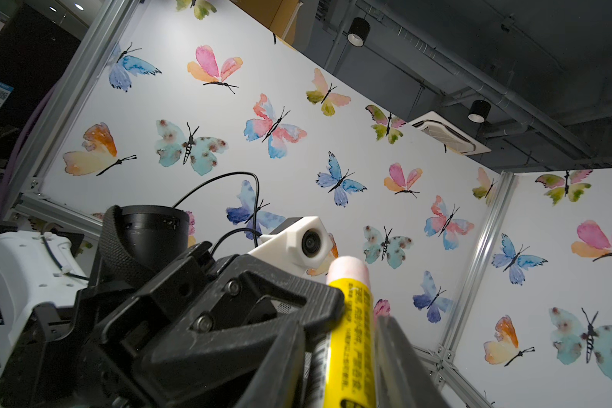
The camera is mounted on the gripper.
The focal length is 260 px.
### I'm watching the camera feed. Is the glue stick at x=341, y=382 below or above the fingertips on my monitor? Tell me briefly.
In the photo, the glue stick at x=341, y=382 is below the fingertips.

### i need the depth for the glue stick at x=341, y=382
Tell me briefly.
The glue stick at x=341, y=382 lies at roughly 7.7cm from the camera.

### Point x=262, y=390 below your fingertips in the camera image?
Yes.

